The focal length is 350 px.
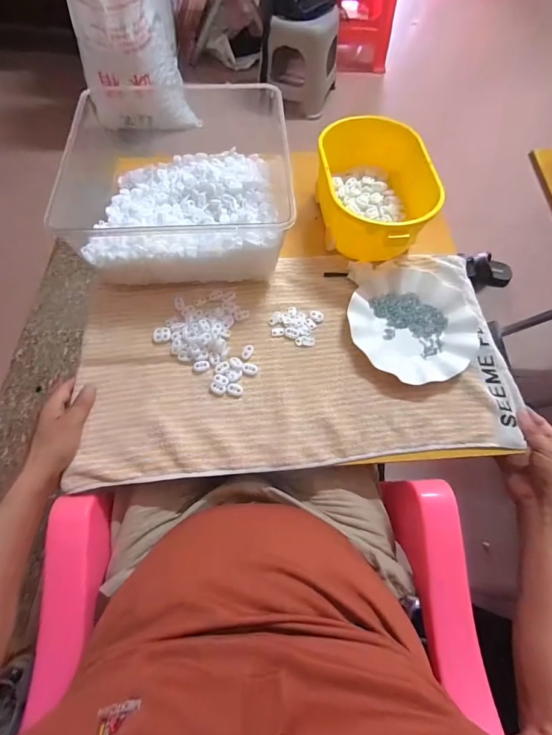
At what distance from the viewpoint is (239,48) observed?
5.439 ft

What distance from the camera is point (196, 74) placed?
5.499 ft

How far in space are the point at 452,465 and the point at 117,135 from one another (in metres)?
1.70

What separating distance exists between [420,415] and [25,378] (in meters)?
1.04

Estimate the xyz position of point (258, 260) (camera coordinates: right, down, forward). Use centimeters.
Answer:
(-2.5, -15.0, 48.1)

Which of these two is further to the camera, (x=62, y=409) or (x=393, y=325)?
(x=393, y=325)

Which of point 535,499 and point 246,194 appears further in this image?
point 246,194

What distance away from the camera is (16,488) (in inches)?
14.84

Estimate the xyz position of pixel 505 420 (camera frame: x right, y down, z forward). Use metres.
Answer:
(0.313, 0.072, 0.492)

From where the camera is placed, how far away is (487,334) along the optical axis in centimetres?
52.7

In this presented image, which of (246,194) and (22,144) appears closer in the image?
(246,194)

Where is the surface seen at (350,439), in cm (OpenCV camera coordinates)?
(9.7, 9.3, 46.4)

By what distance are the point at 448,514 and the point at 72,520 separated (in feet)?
1.47

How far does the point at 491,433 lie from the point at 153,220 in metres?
0.56

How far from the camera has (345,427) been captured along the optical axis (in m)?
0.47

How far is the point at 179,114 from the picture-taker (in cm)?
135.5

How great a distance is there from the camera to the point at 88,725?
220 millimetres

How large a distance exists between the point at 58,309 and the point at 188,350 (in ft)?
2.70

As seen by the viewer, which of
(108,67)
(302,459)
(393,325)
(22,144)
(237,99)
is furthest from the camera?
(22,144)

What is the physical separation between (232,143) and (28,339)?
1.20 meters

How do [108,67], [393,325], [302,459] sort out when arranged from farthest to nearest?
1. [108,67]
2. [393,325]
3. [302,459]

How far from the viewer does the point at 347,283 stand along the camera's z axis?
0.56 m

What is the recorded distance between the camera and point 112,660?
26.0 centimetres
